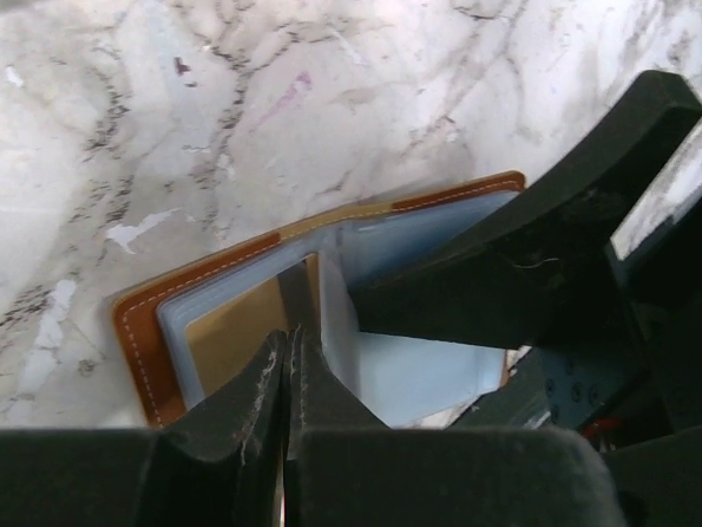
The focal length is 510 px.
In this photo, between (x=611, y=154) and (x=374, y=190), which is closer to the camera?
(x=611, y=154)

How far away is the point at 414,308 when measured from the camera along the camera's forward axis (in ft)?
0.58

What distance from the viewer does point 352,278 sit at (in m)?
0.18

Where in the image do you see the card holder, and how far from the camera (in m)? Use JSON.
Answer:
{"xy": [136, 330], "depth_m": 0.140}

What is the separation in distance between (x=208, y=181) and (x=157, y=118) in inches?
0.87

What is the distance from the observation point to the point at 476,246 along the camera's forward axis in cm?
15.9

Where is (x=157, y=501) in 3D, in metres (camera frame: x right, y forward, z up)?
(-0.012, 0.032, -0.015)

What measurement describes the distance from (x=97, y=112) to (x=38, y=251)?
0.120 ft

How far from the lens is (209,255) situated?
0.497ft

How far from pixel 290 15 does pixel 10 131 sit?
0.08 m

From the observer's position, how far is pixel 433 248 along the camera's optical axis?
19.0 centimetres

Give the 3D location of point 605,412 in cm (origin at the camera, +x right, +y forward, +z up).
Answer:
(7.4, 15.2, -4.4)

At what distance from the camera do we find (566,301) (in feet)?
0.57

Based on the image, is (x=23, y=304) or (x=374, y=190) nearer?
(x=23, y=304)

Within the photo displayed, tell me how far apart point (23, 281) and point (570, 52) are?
0.25 metres

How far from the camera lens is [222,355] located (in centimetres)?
16.0

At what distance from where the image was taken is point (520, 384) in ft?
1.05

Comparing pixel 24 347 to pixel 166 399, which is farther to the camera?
pixel 166 399
